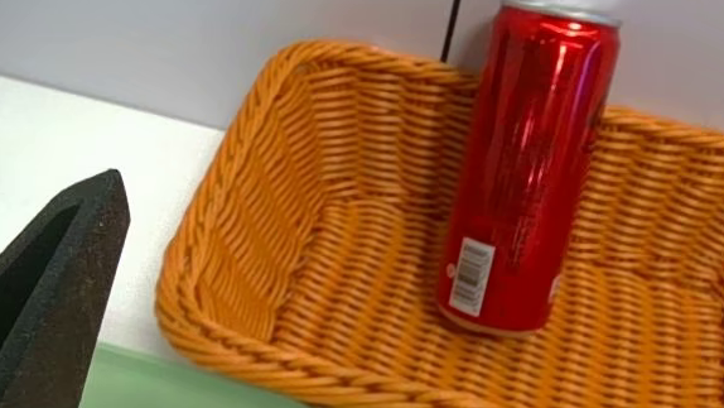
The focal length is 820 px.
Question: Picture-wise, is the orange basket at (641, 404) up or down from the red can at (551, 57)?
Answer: Down.

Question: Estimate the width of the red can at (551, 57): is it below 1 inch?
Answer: No.

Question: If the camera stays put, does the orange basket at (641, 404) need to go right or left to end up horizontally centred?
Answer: Left.

